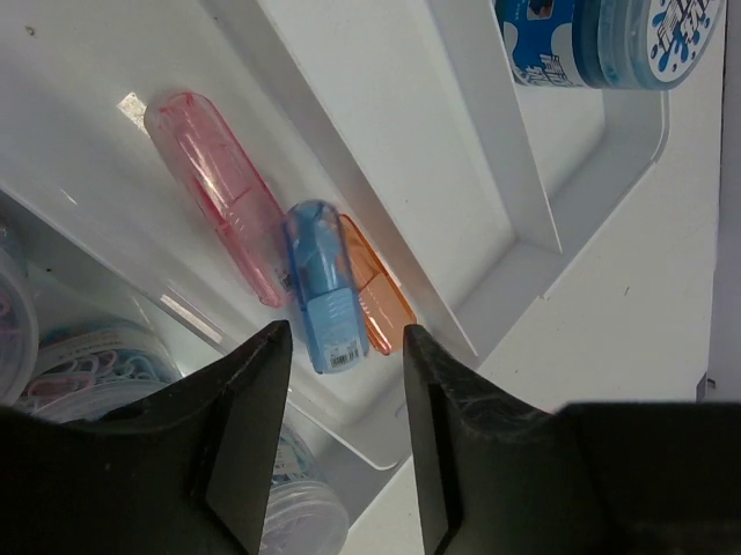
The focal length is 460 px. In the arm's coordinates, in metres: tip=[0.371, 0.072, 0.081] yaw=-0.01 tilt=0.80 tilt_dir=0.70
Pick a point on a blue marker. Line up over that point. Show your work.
Blue marker: pixel (315, 236)
Going straight down, the gripper lands at: (279, 289)
Error right in the image ≈ 0.013 m
Error up in the image ≈ 0.021 m
Image right, in the arm's axes = (cos(yaw), sin(yaw)) = (cos(-0.01), sin(-0.01)) = (1.000, -0.010)
Image up, in the arm's axes = (-sin(yaw), cos(yaw)) = (0.010, 1.000)
Move = error right × image right + error up × image up = 0.013 × (1.000, -0.010) + 0.021 × (0.010, 1.000) = (0.013, 0.021) m
Goal = tip + move = (0.371, 0.072) + (0.013, 0.021) = (0.384, 0.093) m
Distance to move = √(0.013² + 0.021²) = 0.025 m
Lined up to begin with (within 0.02 m)? 0.025 ≥ 0.02, so no
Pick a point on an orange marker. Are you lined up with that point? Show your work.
Orange marker: pixel (387, 309)
Going straight down, the gripper lands at: (279, 289)
Error right in the image ≈ 0.054 m
Error up in the image ≈ -0.024 m
Image right, in the arm's axes = (cos(yaw), sin(yaw)) = (cos(-0.01), sin(-0.01)) = (1.000, -0.010)
Image up, in the arm's axes = (-sin(yaw), cos(yaw)) = (0.010, 1.000)
Move = error right × image right + error up × image up = 0.054 × (1.000, -0.010) + (-0.024) × (0.010, 1.000) = (0.054, -0.025) m
Goal = tip + move = (0.371, 0.072) + (0.054, -0.025) = (0.425, 0.047) m
Distance to move = √(0.054² + (-0.025)²) = 0.060 m
Lined up (within 0.02 m)? 0.060 ≥ 0.02, so no
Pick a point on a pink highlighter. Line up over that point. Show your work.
Pink highlighter: pixel (193, 139)
Going straight down, the gripper lands at: (279, 289)
Error right in the image ≈ -0.024 m
Error up in the image ≈ 0.059 m
Image right, in the arm's axes = (cos(yaw), sin(yaw)) = (cos(-0.01), sin(-0.01)) = (1.000, -0.010)
Image up, in the arm's axes = (-sin(yaw), cos(yaw)) = (0.010, 1.000)
Move = error right × image right + error up × image up = -0.024 × (1.000, -0.010) + 0.059 × (0.010, 1.000) = (-0.023, 0.059) m
Goal = tip + move = (0.371, 0.072) + (-0.023, 0.059) = (0.348, 0.131) m
Distance to move = √((-0.023)² + 0.059²) = 0.063 m
Lined up to begin with (within 0.02 m)? 0.063 ≥ 0.02, so no
